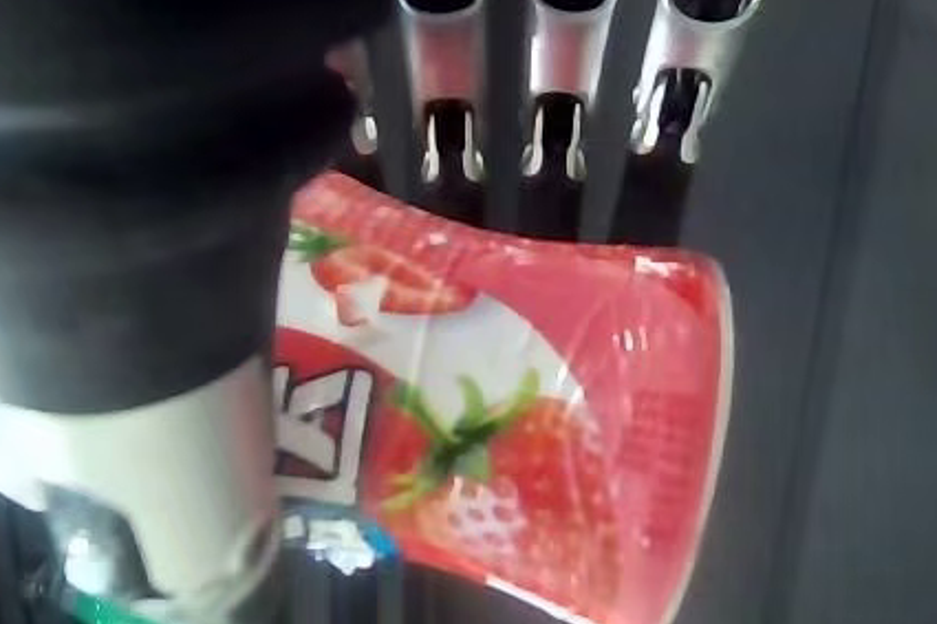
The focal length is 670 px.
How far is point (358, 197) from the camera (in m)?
0.10
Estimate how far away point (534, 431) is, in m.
0.09
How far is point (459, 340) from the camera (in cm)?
9.3
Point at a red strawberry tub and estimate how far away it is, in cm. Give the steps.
Pixel: (505, 402)
Edge pixels: (453, 572), (528, 241)
Apparent span = sqrt((528 - 453)^2 + (572 - 241)^2) = 339 px
Actual span: about 4.8 cm
Distance from the camera = focal length * actual span / apparent span = 670 * 4.8 / 339 = 9.5 cm
